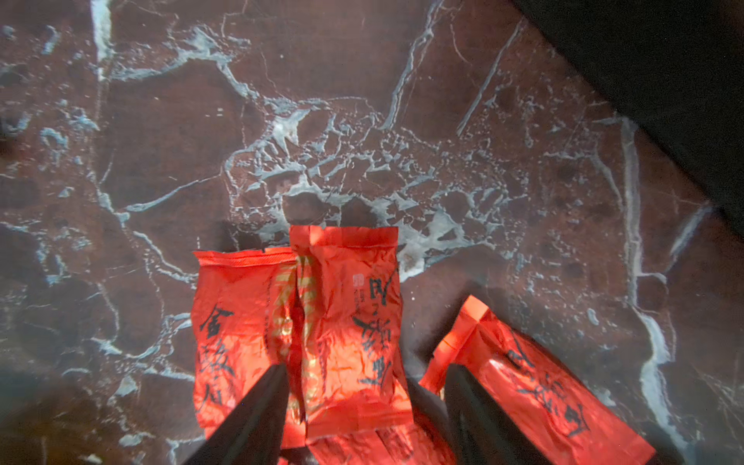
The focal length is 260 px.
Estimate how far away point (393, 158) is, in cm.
15.1
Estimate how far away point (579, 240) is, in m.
0.151
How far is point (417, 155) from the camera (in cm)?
15.1
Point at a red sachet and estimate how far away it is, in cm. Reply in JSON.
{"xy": [574, 430], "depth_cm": 12.7}
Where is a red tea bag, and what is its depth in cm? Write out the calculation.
Location: (355, 393)
Edges: (303, 334), (400, 326)
Size in pixels = sqrt((400 - 303)^2 + (334 - 326)^2) = 97 px
Real size ≈ 4.7 cm
Distance from the camera = focal length * real size / size in pixels = 260 * 4.7 / 97 = 12.6 cm
